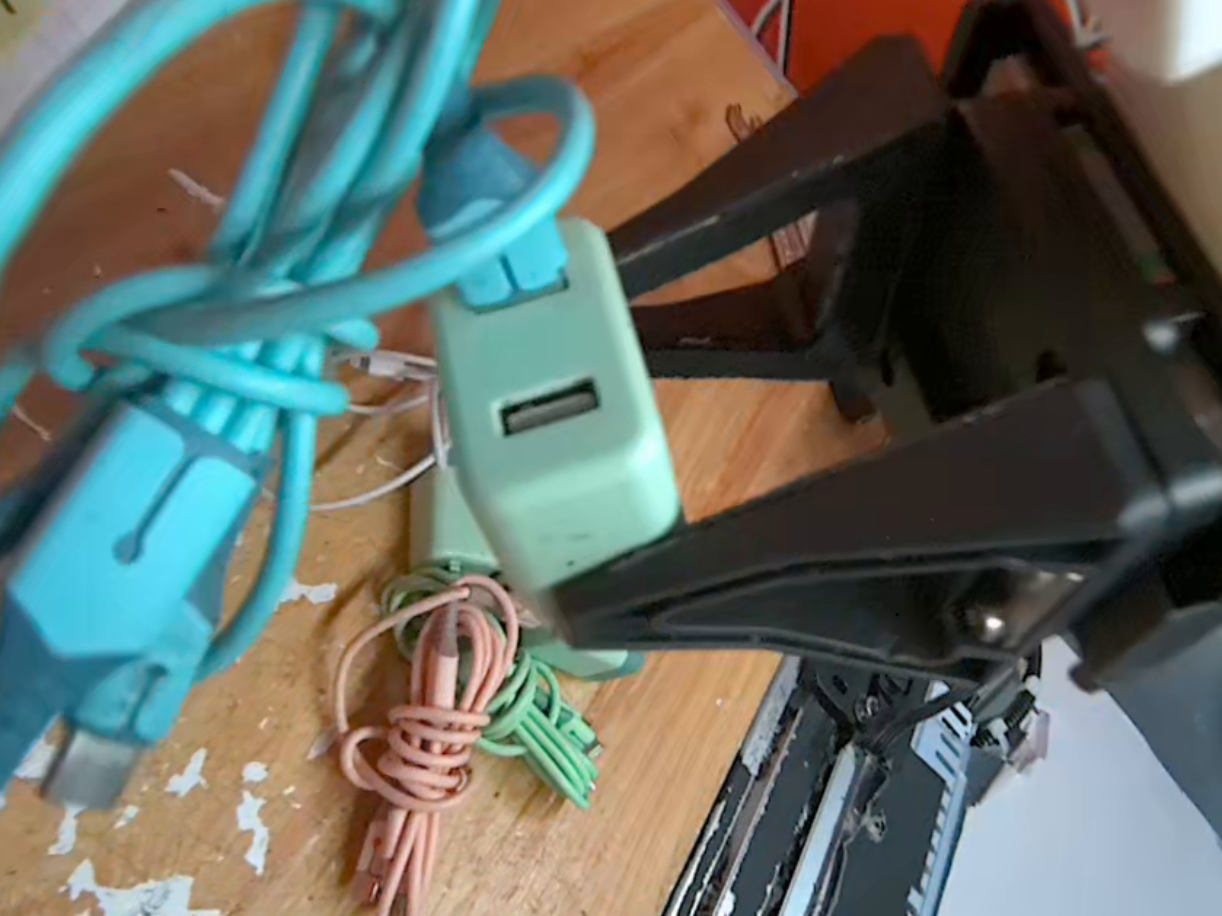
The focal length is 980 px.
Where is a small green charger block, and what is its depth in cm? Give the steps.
Pixel: (565, 472)
Edges: (450, 440), (649, 379)
Span in pixels = √((649 - 450)² + (440 - 379)²) = 208 px
True span ≈ 2.5 cm
Distance from the camera = focal length · true span / span in pixels = 980 · 2.5 / 208 = 11.8 cm
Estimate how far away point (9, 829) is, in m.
0.26
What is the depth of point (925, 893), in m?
0.47
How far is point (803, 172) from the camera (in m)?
0.15
